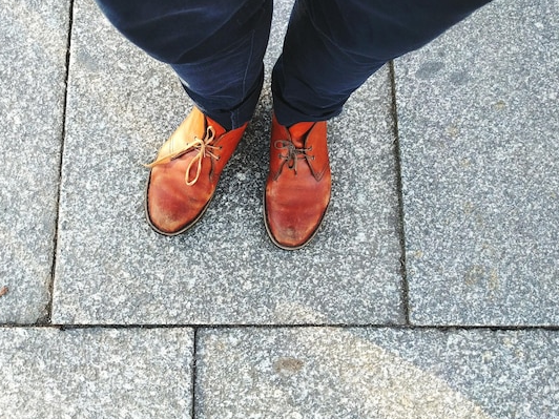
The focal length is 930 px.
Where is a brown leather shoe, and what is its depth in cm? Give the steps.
Pixel: (296, 183)
Edges: (290, 249), (303, 122)
Size in the image = √((303 - 290)² + (249 - 122)²) = 128 px
True size ≈ 20.0 cm
Depth = focal length · true size / size in the image = 930 · 20.0 / 128 = 145.3 cm
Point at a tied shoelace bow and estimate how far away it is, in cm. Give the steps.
Pixel: (198, 159)
Edges: (147, 167), (213, 140)
Size in the image = √((213 - 147)² + (167 - 140)²) = 71 px
True size ≈ 11.0 cm
Depth = focal length · true size / size in the image = 930 · 11.0 / 71 = 144.1 cm
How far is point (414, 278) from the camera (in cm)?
146.9
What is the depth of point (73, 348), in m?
1.43
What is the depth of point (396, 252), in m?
1.48
